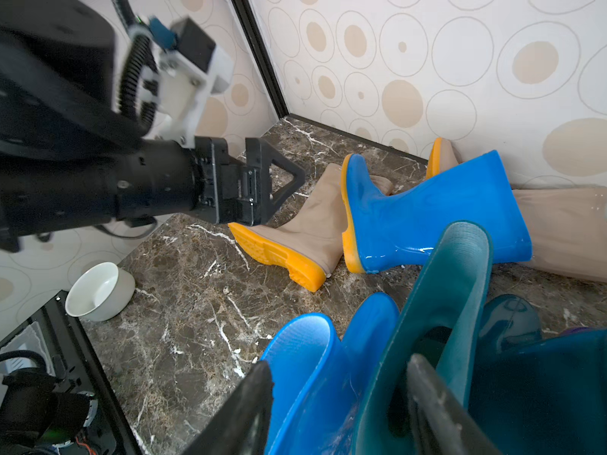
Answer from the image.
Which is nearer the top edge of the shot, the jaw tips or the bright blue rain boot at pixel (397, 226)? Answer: the bright blue rain boot at pixel (397, 226)
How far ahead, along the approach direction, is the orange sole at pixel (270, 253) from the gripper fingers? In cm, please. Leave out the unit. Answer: 34.1
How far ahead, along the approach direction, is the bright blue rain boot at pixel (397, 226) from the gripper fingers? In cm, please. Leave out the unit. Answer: 32.6
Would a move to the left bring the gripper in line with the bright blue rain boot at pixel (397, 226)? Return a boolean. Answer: false
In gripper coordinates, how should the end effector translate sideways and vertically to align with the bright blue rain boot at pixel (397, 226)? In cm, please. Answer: 9.6 to the right, 10.6 down
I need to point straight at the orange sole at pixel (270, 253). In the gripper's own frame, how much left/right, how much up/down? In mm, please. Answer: 131 to the left, 168 down
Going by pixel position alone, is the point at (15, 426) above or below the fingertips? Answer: below
